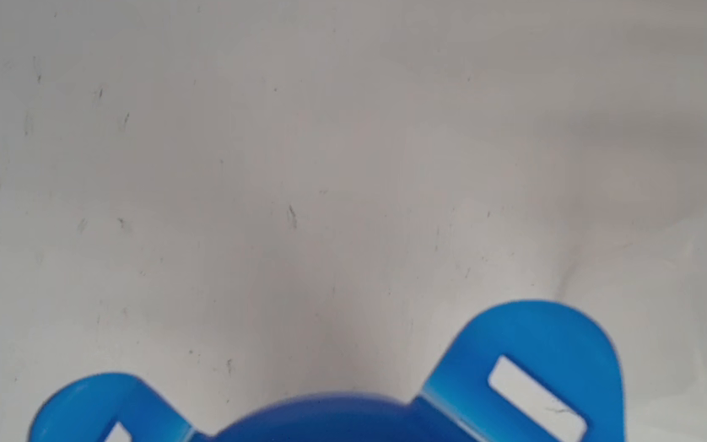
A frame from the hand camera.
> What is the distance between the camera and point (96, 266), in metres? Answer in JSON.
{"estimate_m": 0.248}
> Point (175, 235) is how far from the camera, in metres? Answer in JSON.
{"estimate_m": 0.253}
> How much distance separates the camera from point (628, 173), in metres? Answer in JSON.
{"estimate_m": 0.270}
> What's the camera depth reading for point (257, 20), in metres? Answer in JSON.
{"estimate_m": 0.277}
